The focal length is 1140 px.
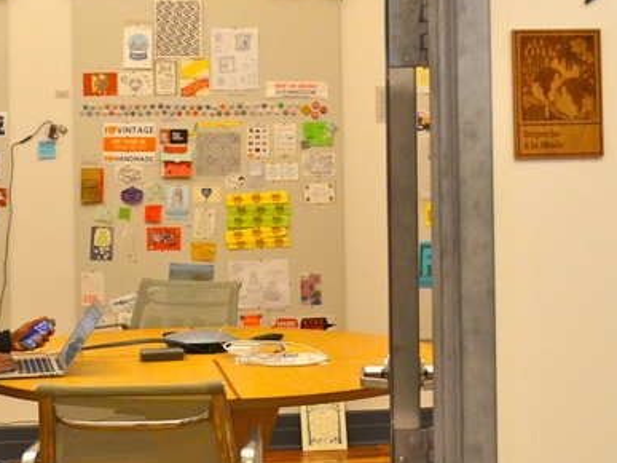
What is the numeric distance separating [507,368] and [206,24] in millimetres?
3891

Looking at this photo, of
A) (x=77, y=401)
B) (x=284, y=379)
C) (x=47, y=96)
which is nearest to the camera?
(x=77, y=401)

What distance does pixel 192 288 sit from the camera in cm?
479

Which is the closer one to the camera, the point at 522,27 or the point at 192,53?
the point at 522,27

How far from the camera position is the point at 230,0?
5.48m

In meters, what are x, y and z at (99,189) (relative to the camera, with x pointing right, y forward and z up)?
(-1.00, 5.41, 0.20)

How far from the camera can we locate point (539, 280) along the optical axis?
1873mm

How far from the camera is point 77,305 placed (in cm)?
544

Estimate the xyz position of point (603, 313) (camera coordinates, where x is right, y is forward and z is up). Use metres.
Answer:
(0.48, 1.89, -0.13)

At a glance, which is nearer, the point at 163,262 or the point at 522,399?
the point at 522,399

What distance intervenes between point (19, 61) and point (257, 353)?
2.28 m

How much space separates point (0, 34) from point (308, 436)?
2.42 metres

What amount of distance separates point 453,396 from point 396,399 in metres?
0.21

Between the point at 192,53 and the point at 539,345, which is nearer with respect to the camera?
the point at 539,345

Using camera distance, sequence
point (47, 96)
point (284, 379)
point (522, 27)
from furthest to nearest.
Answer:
point (47, 96) > point (284, 379) > point (522, 27)

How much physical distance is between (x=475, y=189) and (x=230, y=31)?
3.82m

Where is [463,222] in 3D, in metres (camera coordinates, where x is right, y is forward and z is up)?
(0.24, 1.83, 0.01)

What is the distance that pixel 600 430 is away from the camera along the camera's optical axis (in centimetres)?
190

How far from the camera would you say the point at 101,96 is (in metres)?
5.40

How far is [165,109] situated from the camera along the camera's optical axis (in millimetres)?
5444

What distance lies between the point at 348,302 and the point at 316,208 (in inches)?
19.3

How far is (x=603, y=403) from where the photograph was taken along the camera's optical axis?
1904 mm

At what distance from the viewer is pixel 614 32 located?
188 centimetres
